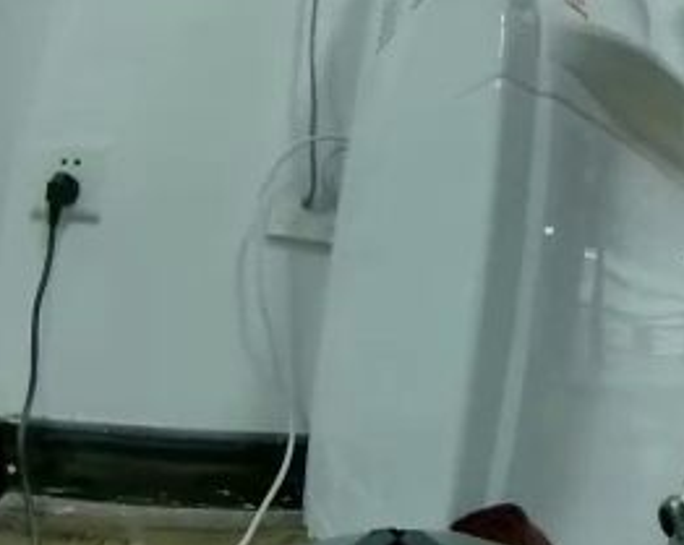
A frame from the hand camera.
black skirting visible:
true
greater camera distance (the surface at (481, 63), the surface at (452, 475)):
the surface at (481, 63)
the surface at (471, 285) → the surface at (395, 290) length:
8.7 centimeters
wall socket position in the image:
(71, 168)
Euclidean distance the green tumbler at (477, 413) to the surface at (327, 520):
not in frame
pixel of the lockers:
lockers not found
